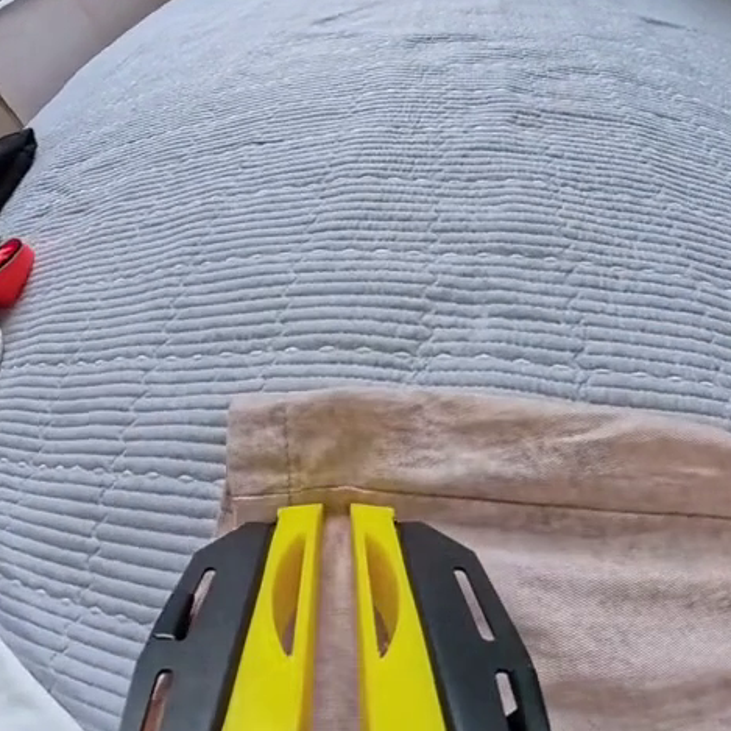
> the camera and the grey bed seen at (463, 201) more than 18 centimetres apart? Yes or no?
Yes
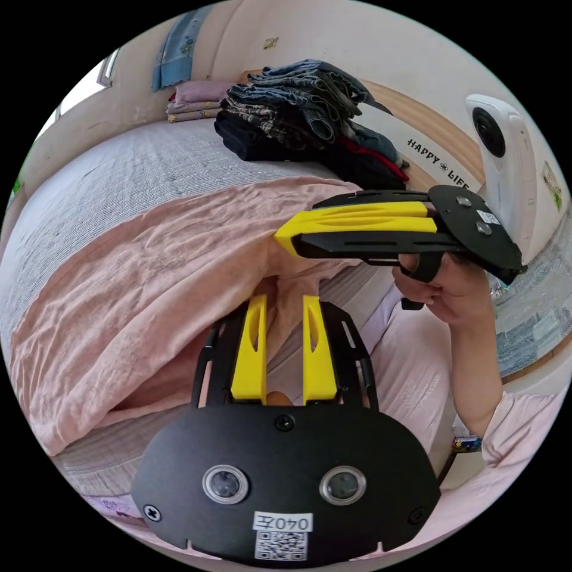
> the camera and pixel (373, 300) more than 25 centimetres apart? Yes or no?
Yes
